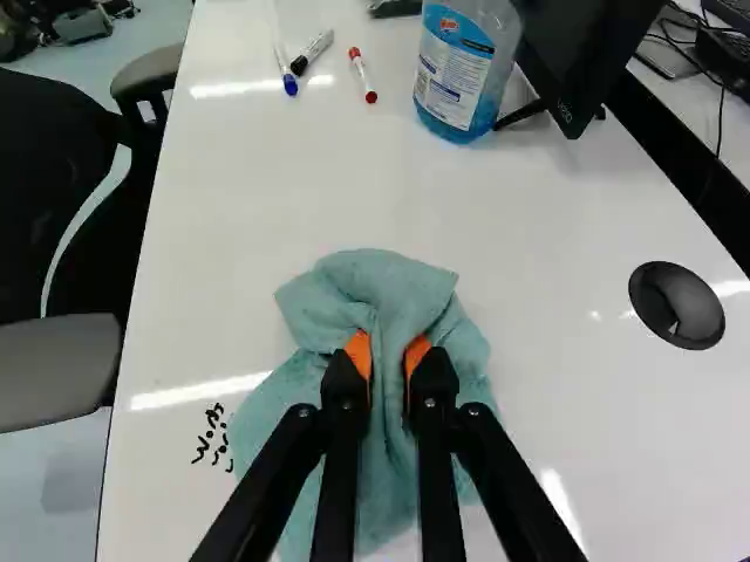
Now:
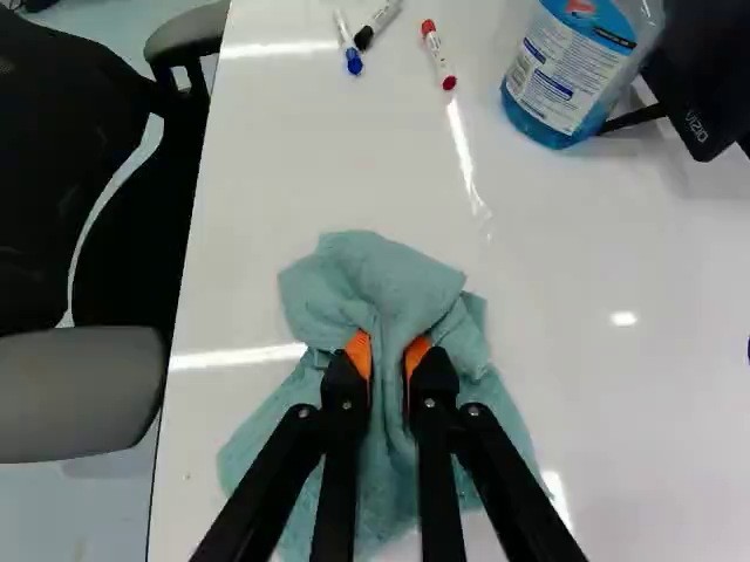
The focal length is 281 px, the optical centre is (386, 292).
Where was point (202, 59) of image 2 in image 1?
[164, 93]
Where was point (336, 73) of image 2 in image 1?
[280, 97]
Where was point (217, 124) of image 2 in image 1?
[170, 143]
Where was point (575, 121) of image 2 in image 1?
[468, 118]
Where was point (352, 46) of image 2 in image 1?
[288, 72]
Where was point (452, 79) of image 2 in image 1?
[373, 93]
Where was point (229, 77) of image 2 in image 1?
[182, 104]
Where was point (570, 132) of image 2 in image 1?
[466, 128]
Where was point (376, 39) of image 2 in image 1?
[311, 66]
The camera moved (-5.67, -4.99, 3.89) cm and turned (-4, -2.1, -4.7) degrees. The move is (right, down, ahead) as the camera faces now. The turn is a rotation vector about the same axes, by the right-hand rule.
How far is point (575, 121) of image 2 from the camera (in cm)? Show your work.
Match in image 1: (468, 118)
Lens distortion: small
With the camera's turn undone = (468, 118) rotated by (4, 2.1, 4.7) degrees = (499, 95)
Parallax in x = 499 - 575 = -76 px
Pixels from centre = 499 - 386 = 113 px
Depth = (focal length × move right - pixels from centre × move ahead) / parallax = (281 × (-5.67) - 113 × 3.89) / (-76) = (-1593.27 - 439.57) / (-76) = -2032.84 / (-76) = 26.7 cm
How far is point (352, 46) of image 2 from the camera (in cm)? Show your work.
Match in image 1: (288, 72)
Lens distortion: small
With the camera's turn undone = (288, 72) rotated by (4, 2.1, 4.7) degrees = (314, 34)
Parallax in x = 314 - 352 = -38 px
Pixels from centre = 314 - 386 = -72 px
Depth = (focal length × move right - pixels from centre × move ahead) / parallax = (281 × (-5.67) - (-72) × 3.89) / (-38) = (-1593.27 - (-280.08)) / (-38) = -1313.19 / (-38) = 34.6 cm
